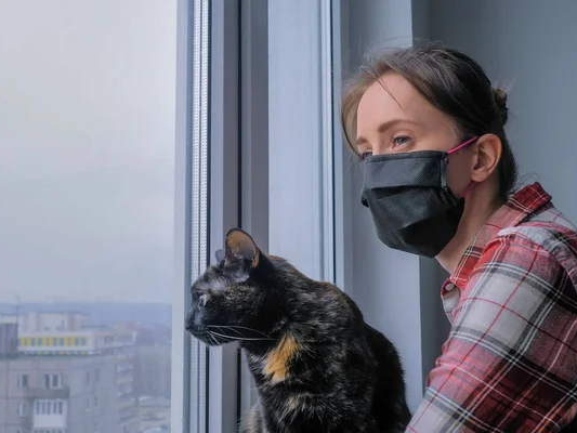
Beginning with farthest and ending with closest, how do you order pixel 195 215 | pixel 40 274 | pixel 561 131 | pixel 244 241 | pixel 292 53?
pixel 561 131, pixel 292 53, pixel 195 215, pixel 244 241, pixel 40 274

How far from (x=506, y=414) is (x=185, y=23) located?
706 millimetres

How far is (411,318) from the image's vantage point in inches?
56.6

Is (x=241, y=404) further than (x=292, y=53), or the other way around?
(x=292, y=53)

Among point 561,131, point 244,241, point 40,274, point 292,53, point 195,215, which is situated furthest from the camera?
point 561,131

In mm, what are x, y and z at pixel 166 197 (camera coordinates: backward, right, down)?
(-899, -181, -28)

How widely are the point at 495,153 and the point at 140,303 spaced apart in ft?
1.75

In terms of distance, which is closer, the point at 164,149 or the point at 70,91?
the point at 70,91

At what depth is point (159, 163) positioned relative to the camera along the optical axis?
2.90 ft

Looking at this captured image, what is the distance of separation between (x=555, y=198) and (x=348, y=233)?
69 cm

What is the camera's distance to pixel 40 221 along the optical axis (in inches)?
26.2

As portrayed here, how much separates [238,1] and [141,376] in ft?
2.05

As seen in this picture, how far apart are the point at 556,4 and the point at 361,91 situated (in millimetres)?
1119

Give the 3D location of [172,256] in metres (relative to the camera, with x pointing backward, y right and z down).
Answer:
(-0.91, -0.17, 0.06)

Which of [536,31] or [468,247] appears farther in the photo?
[536,31]

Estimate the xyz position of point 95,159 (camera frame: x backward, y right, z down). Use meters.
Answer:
(-0.76, -0.24, -0.07)

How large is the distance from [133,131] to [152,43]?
142 millimetres

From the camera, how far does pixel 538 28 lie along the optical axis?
172cm

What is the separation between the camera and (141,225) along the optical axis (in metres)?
0.84

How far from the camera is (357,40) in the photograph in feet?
4.79

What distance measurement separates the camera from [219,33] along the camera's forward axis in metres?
0.99

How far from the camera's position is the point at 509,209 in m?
0.82

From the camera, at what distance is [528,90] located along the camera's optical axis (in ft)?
5.65
